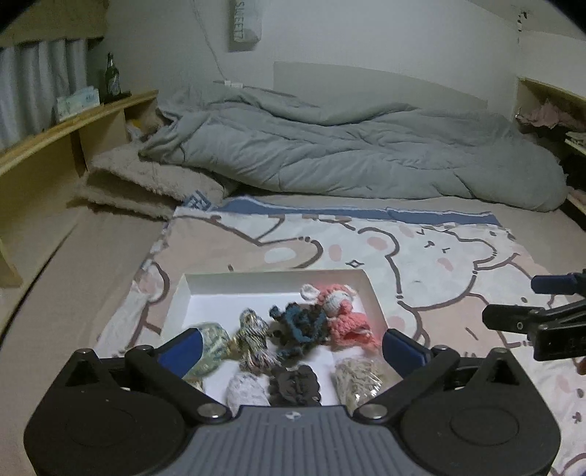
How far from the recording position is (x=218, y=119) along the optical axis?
0.732 m

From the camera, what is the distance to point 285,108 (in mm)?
901

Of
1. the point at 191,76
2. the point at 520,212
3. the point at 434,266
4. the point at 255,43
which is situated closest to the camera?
the point at 434,266

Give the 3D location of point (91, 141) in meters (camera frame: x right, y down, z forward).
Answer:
(-0.815, -0.514, 0.796)

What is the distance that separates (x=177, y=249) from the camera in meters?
0.528

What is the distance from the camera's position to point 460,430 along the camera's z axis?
0.151 ft

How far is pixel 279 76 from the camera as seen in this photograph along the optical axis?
1.005 m

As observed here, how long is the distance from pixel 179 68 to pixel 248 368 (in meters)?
1.291

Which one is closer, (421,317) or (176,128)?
(421,317)

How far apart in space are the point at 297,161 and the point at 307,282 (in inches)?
17.58

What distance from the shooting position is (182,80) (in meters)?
0.971

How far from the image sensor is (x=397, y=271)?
1.713 ft

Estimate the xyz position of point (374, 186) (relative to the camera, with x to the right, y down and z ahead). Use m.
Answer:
(0.251, -0.251, 0.789)

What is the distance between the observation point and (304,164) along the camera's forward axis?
761 mm

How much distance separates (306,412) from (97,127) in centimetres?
120.0

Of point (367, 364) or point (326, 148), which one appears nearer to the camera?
point (367, 364)

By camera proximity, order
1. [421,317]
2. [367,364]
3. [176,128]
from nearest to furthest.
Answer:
[367,364] → [421,317] → [176,128]

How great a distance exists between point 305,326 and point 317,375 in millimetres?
71

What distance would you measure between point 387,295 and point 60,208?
0.995 metres

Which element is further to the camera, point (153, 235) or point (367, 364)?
point (153, 235)

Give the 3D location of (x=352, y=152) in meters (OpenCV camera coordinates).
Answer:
(0.192, -0.372, 0.810)

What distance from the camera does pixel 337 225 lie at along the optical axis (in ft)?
2.033

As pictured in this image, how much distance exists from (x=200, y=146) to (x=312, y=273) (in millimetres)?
476
